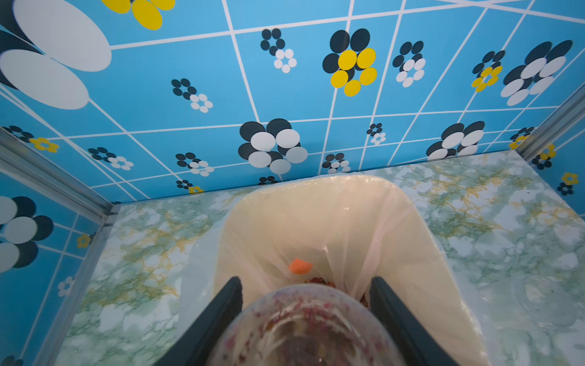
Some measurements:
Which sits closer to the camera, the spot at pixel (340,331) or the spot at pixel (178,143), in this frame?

The spot at pixel (340,331)

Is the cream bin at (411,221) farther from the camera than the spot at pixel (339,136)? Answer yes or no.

No

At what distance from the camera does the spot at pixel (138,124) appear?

Around 39.8 cm

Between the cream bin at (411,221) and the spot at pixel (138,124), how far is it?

Around 49.0 cm

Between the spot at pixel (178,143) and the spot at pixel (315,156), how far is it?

Around 32.1 cm

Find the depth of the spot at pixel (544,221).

Around 47.6 cm

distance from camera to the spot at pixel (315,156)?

Around 53.9 cm

